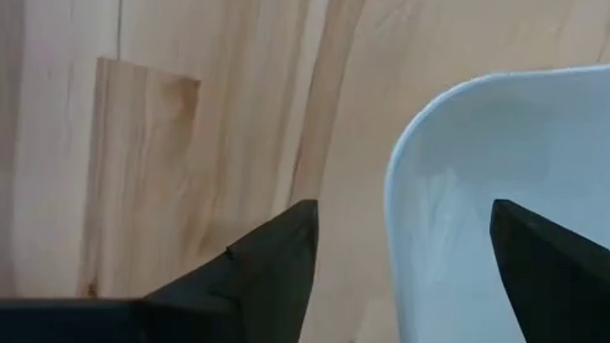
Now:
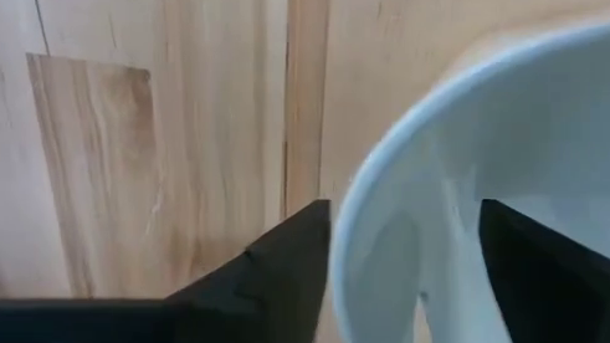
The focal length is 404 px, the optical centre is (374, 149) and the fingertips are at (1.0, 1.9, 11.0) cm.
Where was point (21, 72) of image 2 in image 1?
[89, 72]
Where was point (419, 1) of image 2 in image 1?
[412, 57]
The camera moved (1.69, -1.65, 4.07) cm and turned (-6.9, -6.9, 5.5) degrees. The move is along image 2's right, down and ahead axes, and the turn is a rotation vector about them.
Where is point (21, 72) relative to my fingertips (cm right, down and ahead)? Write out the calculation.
Match in image 1: (89, 72)
Lens distortion: small
Without the rotation = (89, 72) rotated by (6.9, 6.9, -5.5) degrees = (143, 52)
Disparity in x = 143 - 21 = 122 px
Pixels from centre = 143 - 374 = -231 px
Depth = (focal length × move right - pixels from centre × move ahead) / disparity = (404 × 1.69 - (-231) × 4.07) / 122 = (682.76 - (-940.17)) / 122 = 1622.93 / 122 = 13.3 cm
Right of the camera ≈ -11.8 cm
Down from the camera ≈ -2.6 cm
From the fingertips = (right, down, depth) - fingertips = (-11.8, -2.6, 13.3) - (1.0, 1.9, 11.0) = (-12.8, -4.5, 2.3) cm
If I closed now, would that point be between the fingertips? no
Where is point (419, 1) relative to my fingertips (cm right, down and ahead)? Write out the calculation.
Match in image 1: (412, 57)
Lens distortion: small
Without the rotation = (412, 57) rotated by (6.9, 6.9, -5.5) degrees = (452, -4)
Disparity in x = 452 - 419 = 33 px
Pixels from centre = 452 - 374 = 78 px
Depth = (focal length × move right - pixels from centre × move ahead) / disparity = (404 × 1.69 - 78 × 4.07) / 33 = (682.76 - 317.46) / 33 = 365.3 / 33 = 11.1 cm
Right of the camera = (x - centre x) × depth / focal length = (419 - 374) × 11.1 / 404 = 1.2 cm
Down from the camera = (y - centre y) × depth / focal length = (1 - 149) × 11.1 / 404 = -4.1 cm
From the fingertips = (right, down, depth) - fingertips = (1.2, -4.1, 11.1) - (1.0, 1.9, 11.0) = (0.2, -6.0, 0.1) cm
If I closed now, would that point be between the fingertips? no
